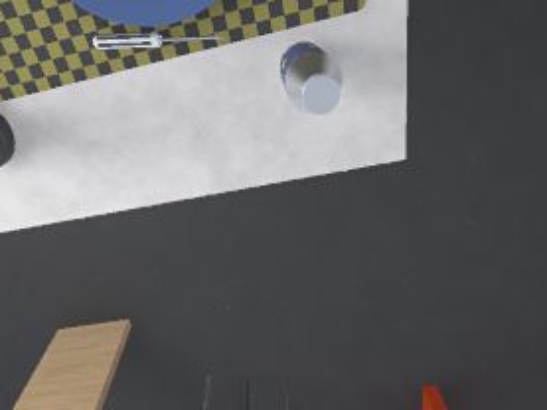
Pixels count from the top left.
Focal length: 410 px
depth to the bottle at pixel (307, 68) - 0.37 m
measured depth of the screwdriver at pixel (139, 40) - 0.45 m
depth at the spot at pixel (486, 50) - 1.26 m
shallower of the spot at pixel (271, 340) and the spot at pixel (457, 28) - the spot at pixel (457, 28)
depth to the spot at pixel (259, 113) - 0.51 m
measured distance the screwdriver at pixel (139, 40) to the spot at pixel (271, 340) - 1.48 m
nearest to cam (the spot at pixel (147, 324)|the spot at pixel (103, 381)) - the spot at pixel (103, 381)
